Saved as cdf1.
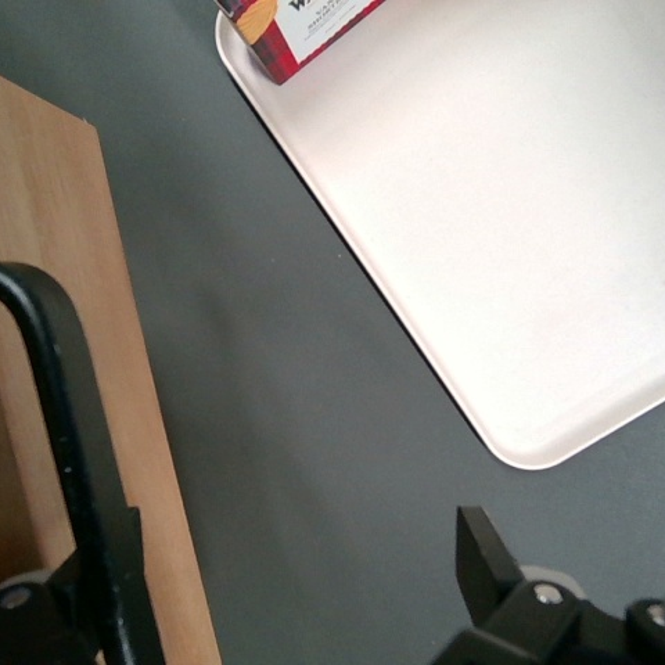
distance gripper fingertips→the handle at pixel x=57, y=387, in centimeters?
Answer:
7.7
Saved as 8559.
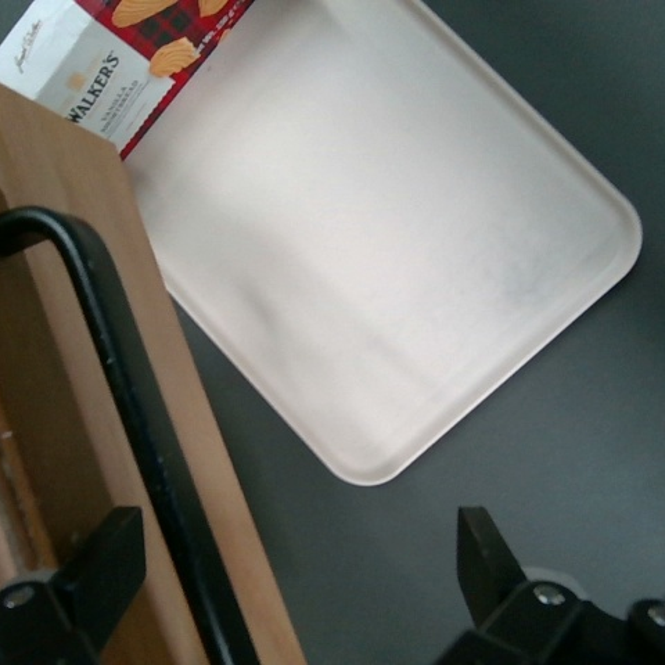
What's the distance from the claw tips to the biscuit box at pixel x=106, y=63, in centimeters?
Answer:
31.3
